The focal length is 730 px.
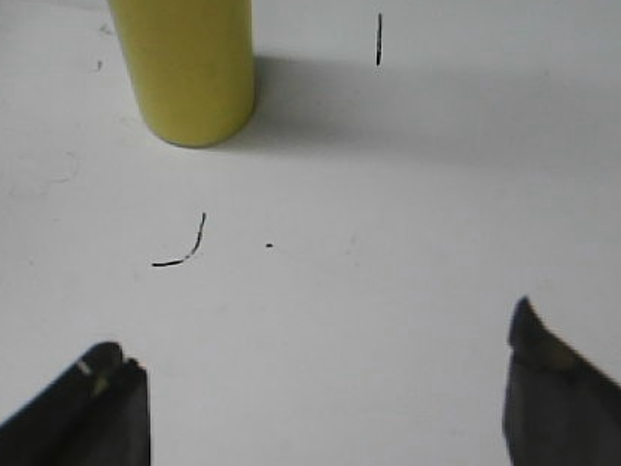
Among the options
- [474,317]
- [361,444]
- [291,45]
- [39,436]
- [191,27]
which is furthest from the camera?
[291,45]

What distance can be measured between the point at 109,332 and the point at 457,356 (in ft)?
0.521

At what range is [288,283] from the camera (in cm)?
35.1

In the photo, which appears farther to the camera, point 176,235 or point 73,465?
point 176,235

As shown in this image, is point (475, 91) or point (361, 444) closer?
point (361, 444)

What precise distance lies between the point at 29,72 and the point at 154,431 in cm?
20.7

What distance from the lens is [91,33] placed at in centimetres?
40.9

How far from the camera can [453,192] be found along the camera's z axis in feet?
1.235

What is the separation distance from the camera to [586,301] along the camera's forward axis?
0.352m

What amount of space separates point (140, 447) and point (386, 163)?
0.285 metres

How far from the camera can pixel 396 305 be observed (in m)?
0.348

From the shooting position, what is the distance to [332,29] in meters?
0.420

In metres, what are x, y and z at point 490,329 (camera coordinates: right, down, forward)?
(0.084, 0.045, 0.346)

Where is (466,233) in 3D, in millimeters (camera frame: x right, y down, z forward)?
(78, 0, 366)

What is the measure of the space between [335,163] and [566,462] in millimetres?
295

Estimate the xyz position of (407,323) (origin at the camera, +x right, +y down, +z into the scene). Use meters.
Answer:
(0.045, 0.042, 0.345)

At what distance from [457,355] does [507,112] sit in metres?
0.142

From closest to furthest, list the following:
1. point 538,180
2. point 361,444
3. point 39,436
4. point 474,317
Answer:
point 39,436 → point 361,444 → point 474,317 → point 538,180

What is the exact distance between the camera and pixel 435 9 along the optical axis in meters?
0.429

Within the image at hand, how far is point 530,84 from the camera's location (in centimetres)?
40.8

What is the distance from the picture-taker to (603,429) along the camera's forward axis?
0.084 meters

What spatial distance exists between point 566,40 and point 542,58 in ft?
0.068

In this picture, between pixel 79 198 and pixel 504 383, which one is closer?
pixel 504 383
